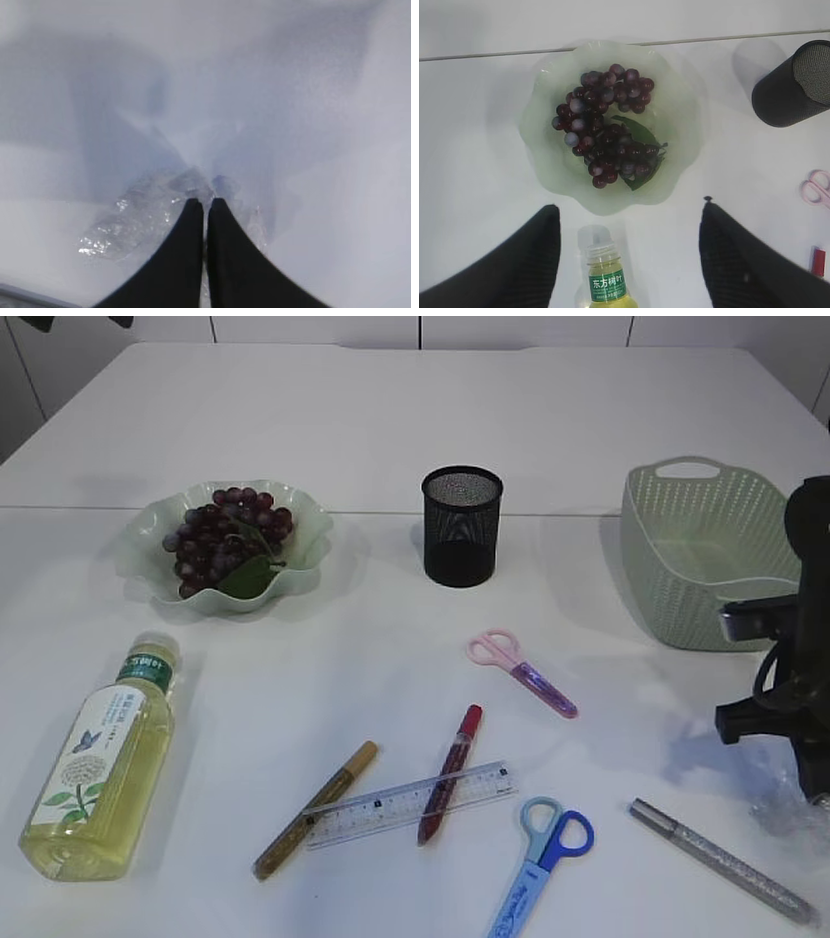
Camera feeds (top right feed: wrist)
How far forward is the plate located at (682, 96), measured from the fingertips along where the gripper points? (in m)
0.303 m
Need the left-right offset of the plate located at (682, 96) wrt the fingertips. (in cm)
right by 7.1 cm
